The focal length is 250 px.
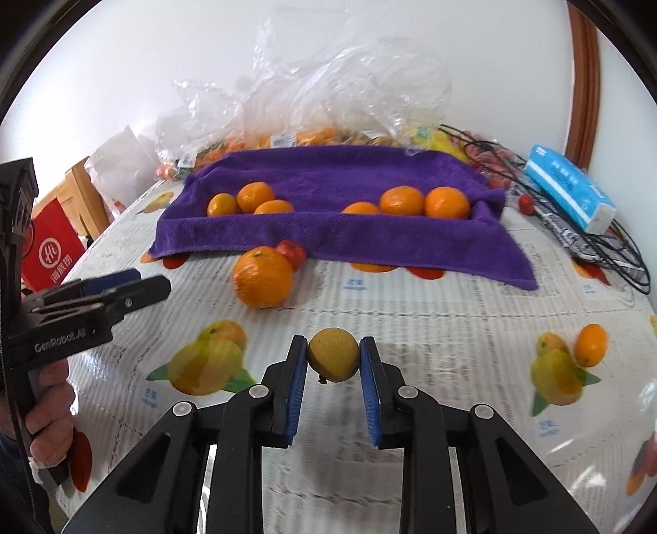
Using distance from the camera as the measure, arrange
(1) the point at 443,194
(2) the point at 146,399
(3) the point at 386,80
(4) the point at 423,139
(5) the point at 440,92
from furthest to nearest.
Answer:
(4) the point at 423,139 → (3) the point at 386,80 → (5) the point at 440,92 → (1) the point at 443,194 → (2) the point at 146,399

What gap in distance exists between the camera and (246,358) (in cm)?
14.8

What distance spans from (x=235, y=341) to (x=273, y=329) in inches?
1.10

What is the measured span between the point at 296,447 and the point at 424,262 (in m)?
0.16

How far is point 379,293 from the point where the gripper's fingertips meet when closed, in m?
0.07

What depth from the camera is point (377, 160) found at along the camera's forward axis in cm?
33.2

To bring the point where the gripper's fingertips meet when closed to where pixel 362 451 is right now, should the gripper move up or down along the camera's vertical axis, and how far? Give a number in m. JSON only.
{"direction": "down", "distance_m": 0.048}

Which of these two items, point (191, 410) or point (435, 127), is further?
point (435, 127)

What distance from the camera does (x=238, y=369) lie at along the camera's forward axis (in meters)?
0.14

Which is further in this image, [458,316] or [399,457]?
[458,316]

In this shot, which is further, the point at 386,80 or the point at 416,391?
the point at 386,80

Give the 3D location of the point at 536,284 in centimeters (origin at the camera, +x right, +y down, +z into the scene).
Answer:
(17.9, 0.4, 17.0)

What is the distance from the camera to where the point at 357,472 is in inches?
3.76

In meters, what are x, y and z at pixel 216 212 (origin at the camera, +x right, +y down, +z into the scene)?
(-0.120, -0.069, 0.233)

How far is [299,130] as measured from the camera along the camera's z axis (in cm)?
37.7

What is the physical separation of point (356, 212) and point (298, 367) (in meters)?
0.15

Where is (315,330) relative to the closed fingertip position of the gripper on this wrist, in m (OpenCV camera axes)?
(-0.013, -0.004, 0.033)

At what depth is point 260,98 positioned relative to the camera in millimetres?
290

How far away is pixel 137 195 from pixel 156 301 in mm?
536

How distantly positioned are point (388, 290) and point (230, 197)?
186 millimetres

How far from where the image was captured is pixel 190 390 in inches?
5.04

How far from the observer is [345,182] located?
31.0cm

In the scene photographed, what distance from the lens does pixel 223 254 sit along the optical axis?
22.7 centimetres

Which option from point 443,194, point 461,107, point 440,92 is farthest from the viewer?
point 461,107

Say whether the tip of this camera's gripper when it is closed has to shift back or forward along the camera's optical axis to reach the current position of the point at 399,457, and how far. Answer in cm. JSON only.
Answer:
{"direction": "back", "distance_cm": 3.0}

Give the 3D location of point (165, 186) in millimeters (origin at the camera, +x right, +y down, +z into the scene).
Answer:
(-333, -186, 397)

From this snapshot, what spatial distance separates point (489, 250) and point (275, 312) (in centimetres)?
17.3
